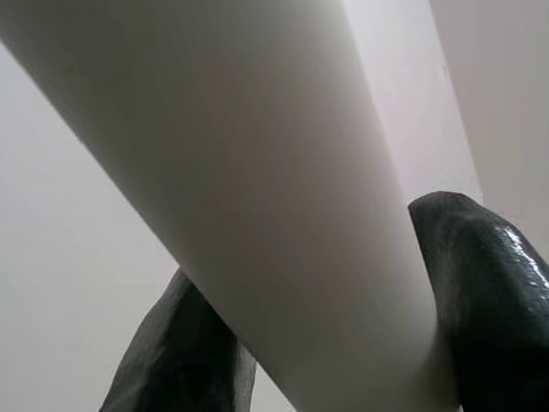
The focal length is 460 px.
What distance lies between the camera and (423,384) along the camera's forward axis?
0.217 ft

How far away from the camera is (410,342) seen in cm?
6.3

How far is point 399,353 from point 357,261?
1.7cm

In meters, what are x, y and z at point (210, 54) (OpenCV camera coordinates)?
(-0.008, -0.019, 0.057)

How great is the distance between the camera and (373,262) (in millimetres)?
57

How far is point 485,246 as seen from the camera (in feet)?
0.20

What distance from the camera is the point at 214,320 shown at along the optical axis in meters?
0.06

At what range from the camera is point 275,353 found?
0.207 feet

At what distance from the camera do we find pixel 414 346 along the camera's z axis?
0.210 ft

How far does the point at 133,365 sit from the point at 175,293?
0.01m

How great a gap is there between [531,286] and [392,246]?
18mm

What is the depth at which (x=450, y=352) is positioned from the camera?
0.07 m

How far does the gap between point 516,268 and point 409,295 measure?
0.01 meters

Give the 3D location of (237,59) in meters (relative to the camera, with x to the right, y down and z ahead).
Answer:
(-0.005, -0.018, 0.058)

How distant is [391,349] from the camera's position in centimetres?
6.3

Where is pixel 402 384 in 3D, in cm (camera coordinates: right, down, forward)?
(1.8, 2.5, 6.5)

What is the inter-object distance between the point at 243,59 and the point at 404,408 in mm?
54
